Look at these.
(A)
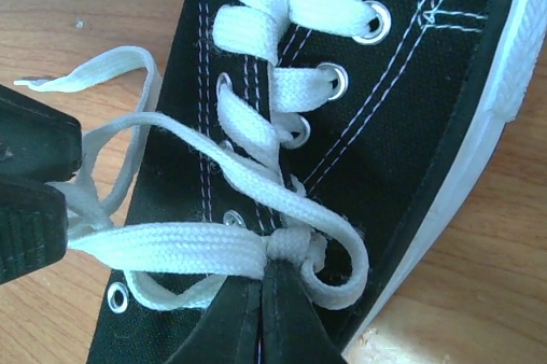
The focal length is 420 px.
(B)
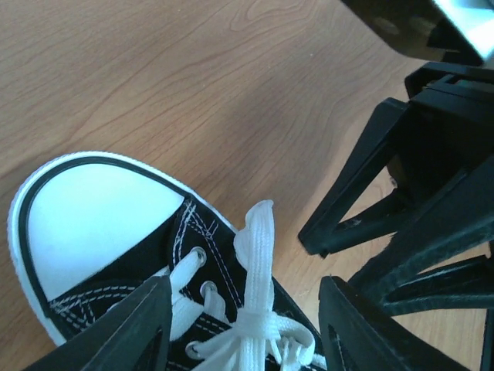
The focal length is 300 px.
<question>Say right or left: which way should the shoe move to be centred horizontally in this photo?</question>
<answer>right</answer>
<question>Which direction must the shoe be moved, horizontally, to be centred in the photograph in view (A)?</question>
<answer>left</answer>
